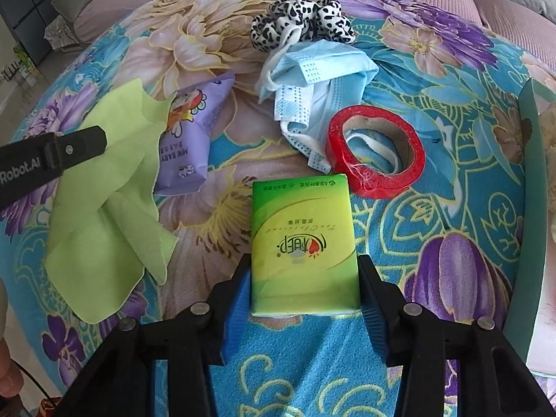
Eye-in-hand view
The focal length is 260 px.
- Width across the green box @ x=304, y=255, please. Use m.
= 0.044
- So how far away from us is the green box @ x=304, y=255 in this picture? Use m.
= 0.104
